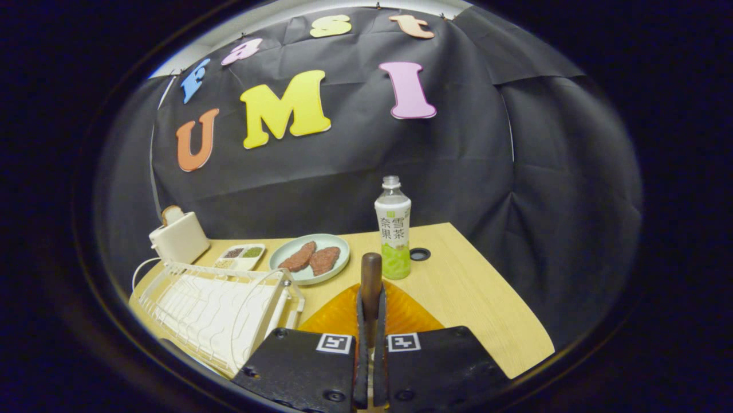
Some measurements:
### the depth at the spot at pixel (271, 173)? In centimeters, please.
57.8 cm

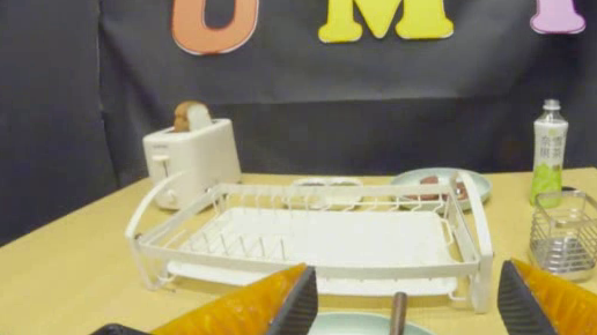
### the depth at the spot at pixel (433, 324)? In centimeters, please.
32.8 cm

